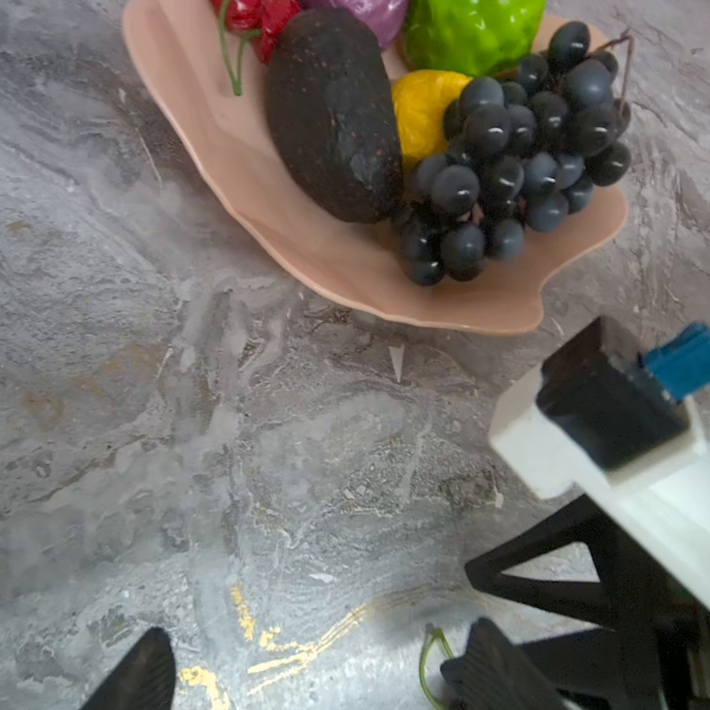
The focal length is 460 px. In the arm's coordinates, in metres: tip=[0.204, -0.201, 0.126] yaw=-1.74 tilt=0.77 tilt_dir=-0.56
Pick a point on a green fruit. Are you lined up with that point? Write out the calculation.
Green fruit: pixel (475, 7)
Spot straight below the gripper: (220, 575)
Error right in the image ≈ 0.091 m
Error up in the image ≈ 0.235 m
Image right, in the arm's axes = (cos(yaw), sin(yaw)) = (cos(-1.74), sin(-1.74)) = (-0.168, -0.986)
Image up, in the arm's axes = (-sin(yaw), cos(yaw)) = (0.986, -0.168)
Move = error right × image right + error up × image up = 0.091 × (-0.168, -0.986) + 0.235 × (0.986, -0.168) = (0.216, -0.129) m
Goal = tip + move = (0.204, -0.201) + (0.216, -0.129) = (0.420, -0.330) m
Length of the move = √(0.216² + (-0.129)²) = 0.252 m
Lined up (within 0.02 m)? 0.252 ≥ 0.02, so no
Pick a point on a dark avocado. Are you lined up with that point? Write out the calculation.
Dark avocado: pixel (329, 86)
Spot straight below the gripper: (220, 575)
Error right in the image ≈ 0.027 m
Error up in the image ≈ 0.189 m
Image right, in the arm's axes = (cos(yaw), sin(yaw)) = (cos(-1.74), sin(-1.74)) = (-0.168, -0.986)
Image up, in the arm's axes = (-sin(yaw), cos(yaw)) = (0.986, -0.168)
Move = error right × image right + error up × image up = 0.027 × (-0.168, -0.986) + 0.189 × (0.986, -0.168) = (0.182, -0.058) m
Goal = tip + move = (0.204, -0.201) + (0.182, -0.058) = (0.386, -0.259) m
Length of the move = √(0.182² + (-0.058)²) = 0.191 m
Lined up (within 0.02 m)? 0.191 ≥ 0.02, so no
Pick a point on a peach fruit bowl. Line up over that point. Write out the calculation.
Peach fruit bowl: pixel (338, 257)
Spot straight below the gripper: (220, 575)
Error right in the image ≈ 0.046 m
Error up in the image ≈ 0.137 m
Image right, in the arm's axes = (cos(yaw), sin(yaw)) = (cos(-1.74), sin(-1.74)) = (-0.168, -0.986)
Image up, in the arm's axes = (-sin(yaw), cos(yaw)) = (0.986, -0.168)
Move = error right × image right + error up × image up = 0.046 × (-0.168, -0.986) + 0.137 × (0.986, -0.168) = (0.127, -0.068) m
Goal = tip + move = (0.204, -0.201) + (0.127, -0.068) = (0.331, -0.269) m
Length of the move = √(0.127² + (-0.068)²) = 0.144 m
Lined up before moving (within 0.02 m)? 0.144 ≥ 0.02, so no
